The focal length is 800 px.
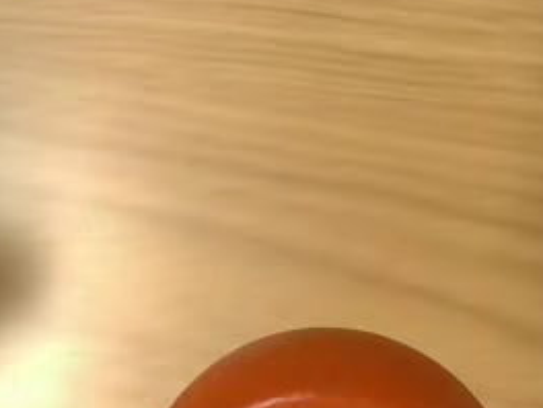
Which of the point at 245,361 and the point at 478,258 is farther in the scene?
the point at 478,258

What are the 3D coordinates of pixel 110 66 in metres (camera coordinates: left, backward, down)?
(0.046, -0.231, -0.039)

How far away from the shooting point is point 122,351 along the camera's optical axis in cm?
24.0

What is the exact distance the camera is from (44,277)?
24.0cm

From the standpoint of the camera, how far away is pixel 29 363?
244 millimetres

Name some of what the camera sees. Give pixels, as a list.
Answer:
- orange ring (326, 396)

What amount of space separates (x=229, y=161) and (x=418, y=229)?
0.188ft

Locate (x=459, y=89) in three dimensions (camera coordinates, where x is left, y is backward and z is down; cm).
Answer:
(-5.3, -22.0, -3.2)

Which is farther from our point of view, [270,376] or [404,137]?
[404,137]

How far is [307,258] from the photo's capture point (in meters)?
0.230

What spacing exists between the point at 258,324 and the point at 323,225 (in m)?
0.035

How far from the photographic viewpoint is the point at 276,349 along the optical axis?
3.56 inches

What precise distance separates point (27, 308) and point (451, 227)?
12.7cm

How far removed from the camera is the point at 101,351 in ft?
0.789

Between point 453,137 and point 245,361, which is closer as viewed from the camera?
point 245,361

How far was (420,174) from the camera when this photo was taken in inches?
8.80

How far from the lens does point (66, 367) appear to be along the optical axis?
242 millimetres

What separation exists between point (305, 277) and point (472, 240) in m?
0.049
